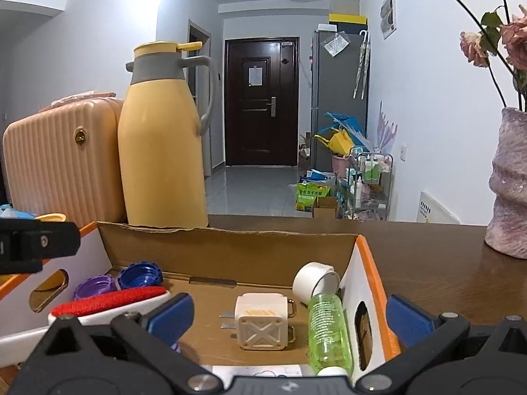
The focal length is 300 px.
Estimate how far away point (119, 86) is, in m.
2.256
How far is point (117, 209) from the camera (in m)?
0.436
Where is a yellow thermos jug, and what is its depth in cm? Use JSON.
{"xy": [161, 127], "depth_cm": 37.9}
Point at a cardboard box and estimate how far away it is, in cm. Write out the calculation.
Pixel: (326, 206)
Edge pixels: (313, 207), (338, 208)
Size in the image = √((338 − 313)² + (208 − 207)²) = 25 px
True size ≈ 18.1 cm
Depth = focal length × true size / size in the image = 300 × 18.1 / 25 = 217.2 cm
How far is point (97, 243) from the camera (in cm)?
31.9
